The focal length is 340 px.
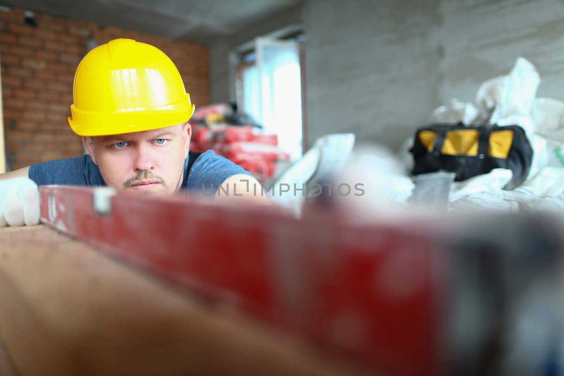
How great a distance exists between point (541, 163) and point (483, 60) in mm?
1493

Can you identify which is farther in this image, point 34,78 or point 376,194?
point 34,78

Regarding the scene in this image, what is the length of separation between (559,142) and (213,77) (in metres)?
5.83

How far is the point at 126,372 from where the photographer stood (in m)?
0.23

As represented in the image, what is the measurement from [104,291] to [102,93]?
0.82m

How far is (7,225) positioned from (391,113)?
149 inches

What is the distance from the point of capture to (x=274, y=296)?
9.8 inches

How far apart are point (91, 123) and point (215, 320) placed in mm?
923

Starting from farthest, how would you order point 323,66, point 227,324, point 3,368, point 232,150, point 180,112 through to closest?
point 323,66 → point 232,150 → point 180,112 → point 3,368 → point 227,324

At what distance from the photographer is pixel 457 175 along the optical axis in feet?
7.54

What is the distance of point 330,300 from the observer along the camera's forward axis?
8.6 inches

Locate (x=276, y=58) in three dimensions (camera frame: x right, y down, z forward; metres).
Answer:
(-0.08, -2.07, 5.38)

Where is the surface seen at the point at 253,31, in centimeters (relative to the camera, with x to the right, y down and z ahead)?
(-48, -270, 580)

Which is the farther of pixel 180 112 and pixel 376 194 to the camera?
pixel 376 194

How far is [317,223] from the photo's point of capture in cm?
22

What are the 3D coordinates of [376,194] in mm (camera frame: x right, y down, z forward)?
(442, 30, 1563)

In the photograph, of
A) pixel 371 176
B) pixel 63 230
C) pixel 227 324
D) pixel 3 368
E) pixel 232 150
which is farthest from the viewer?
pixel 232 150

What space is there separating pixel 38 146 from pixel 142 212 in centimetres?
580

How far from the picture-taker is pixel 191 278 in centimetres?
32

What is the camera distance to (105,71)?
3.13ft

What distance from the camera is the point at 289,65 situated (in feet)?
17.9

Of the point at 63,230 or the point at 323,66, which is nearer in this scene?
the point at 63,230

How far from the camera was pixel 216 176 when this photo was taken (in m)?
1.04
